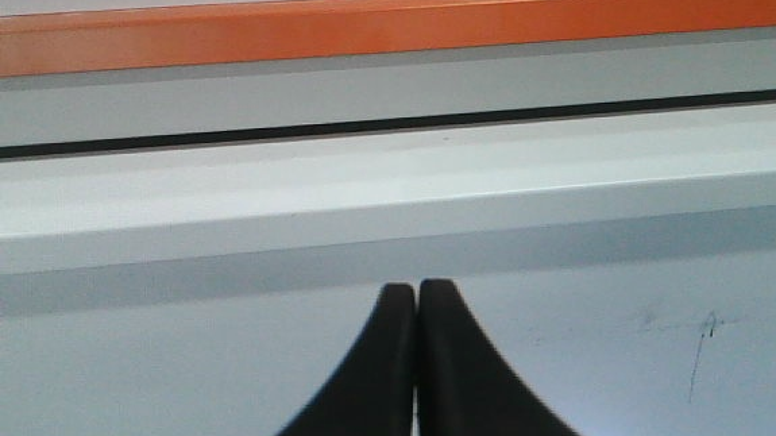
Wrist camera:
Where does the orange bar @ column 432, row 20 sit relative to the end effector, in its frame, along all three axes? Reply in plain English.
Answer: Roughly 1.0 centimeters to the right, 2.0 centimeters up and 20.1 centimeters forward.
